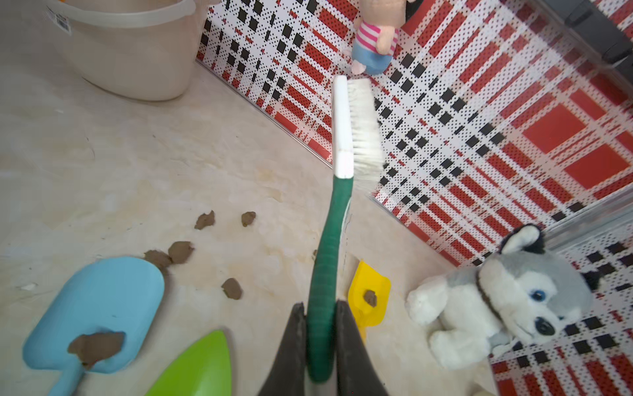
(1) What's the 3D distance the white-headed brush at [342, 137] to the spot at pixel [493, 317] in centimetres?
Solution: About 36.5 cm apart.
(2) What's the 3D distance the spot at pixel [323, 40] to the spot at pixel [124, 328] in centimetres?
Solution: About 55.6 cm apart.
(3) What's the 3D distance the spot at pixel [189, 380] to the spot at pixel [555, 329] in centimetres?
Solution: About 40.4 cm apart.
(4) What's the 3D distance the spot at pixel [179, 68] to the spot at pixel [407, 29] in centimetres?
Solution: About 42.7 cm apart.
